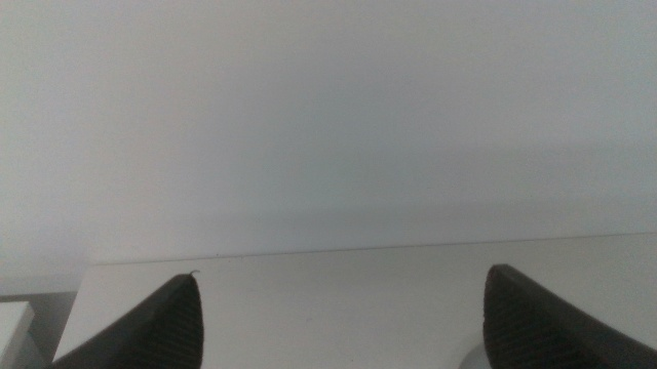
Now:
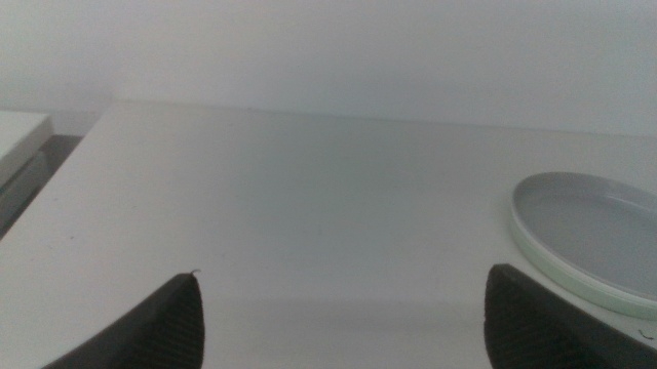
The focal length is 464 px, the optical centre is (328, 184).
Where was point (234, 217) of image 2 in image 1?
out of view
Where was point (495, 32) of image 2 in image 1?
[444, 174]
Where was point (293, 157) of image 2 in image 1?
[263, 327]
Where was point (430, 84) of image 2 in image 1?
[388, 218]
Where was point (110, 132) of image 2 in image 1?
[94, 317]
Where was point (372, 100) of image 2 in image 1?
[335, 236]
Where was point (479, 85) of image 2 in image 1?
[434, 214]
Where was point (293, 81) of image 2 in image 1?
[259, 232]
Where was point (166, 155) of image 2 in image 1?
hidden
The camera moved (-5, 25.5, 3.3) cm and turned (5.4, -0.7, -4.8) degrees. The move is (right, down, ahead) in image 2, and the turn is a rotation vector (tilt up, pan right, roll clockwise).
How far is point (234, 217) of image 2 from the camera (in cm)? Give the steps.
Match in image 1: out of view, so can't triangulate
Estimated depth ≈ 41.5 cm
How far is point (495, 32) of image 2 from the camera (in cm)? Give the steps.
Match in image 1: (444, 174)
Lens distortion: small
Without the rotation = (444, 174) rotated by (-5.4, 0.7, 4.8) degrees = (449, 228)
Disparity in y = 228 - 32 = 196 px
Pixels from centre = 228 - 184 = 44 px
Depth = (focal length × move down - pixels from centre × move ahead) / disparity = (464 × 25.5 - 44 × 3.3) / 196 = (11832 - 145.2) / 196 = 11686.8 / 196 = 59.6 cm
